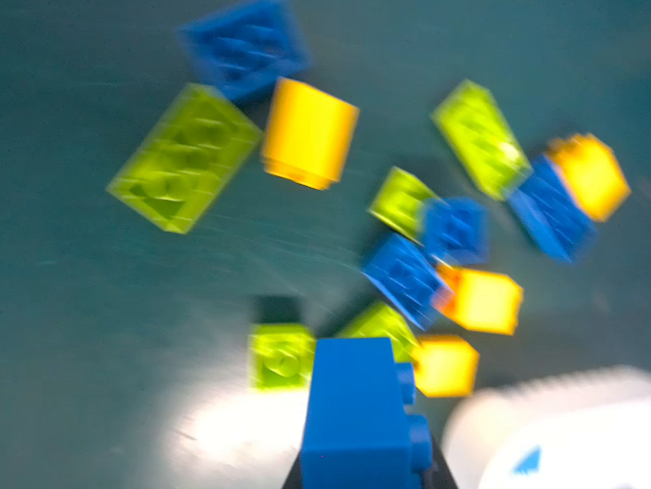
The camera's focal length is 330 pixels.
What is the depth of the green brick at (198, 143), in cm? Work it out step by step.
Actual size ≈ 6.8 cm
Endpoints: (143, 215), (230, 103)
Apparent size = √((230 − 143)² + (215 − 103)²) = 142 px
Distance from the camera = focal length × actual size / apparent size = 330 × 6.8 / 142 = 15.8 cm
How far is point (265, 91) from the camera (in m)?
0.183
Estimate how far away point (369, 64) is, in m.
0.206
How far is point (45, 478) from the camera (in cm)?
18.2
